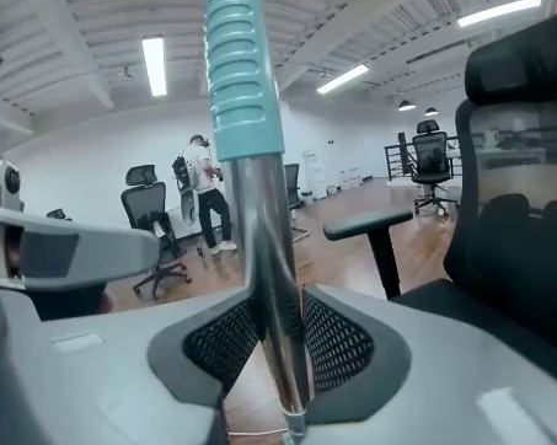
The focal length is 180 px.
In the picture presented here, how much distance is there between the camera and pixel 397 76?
3.602 m

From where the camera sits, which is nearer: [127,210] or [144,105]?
[127,210]

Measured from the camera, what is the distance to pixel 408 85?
151.66 inches

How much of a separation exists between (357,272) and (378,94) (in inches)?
242.99

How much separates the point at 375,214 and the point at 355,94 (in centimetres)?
603.9

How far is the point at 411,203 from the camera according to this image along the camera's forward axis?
256.7 centimetres

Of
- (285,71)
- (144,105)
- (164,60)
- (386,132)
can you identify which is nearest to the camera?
(164,60)

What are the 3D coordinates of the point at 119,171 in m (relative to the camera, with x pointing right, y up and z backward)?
(-2.679, 0.769, -2.508)

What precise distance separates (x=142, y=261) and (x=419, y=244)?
2.053 m

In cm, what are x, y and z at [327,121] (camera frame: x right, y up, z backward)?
(127.9, 261.0, -426.6)

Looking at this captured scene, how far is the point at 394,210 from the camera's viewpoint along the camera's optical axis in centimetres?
41.5

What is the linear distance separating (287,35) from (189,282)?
11.744ft

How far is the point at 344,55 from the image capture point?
104.64 inches

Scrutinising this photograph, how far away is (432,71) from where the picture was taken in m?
3.027

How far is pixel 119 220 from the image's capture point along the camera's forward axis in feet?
8.711

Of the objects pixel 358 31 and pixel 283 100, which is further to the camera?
pixel 283 100

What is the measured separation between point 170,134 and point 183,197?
1.594 m

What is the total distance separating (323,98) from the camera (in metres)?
4.095

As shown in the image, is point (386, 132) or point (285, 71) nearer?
point (285, 71)

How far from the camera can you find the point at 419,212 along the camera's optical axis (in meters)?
2.175

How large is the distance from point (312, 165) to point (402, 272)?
3.261m

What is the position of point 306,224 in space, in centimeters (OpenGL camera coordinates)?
(43.7, -3.3, -286.3)

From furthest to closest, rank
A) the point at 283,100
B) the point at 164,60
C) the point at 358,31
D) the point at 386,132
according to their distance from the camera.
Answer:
the point at 386,132 → the point at 283,100 → the point at 358,31 → the point at 164,60
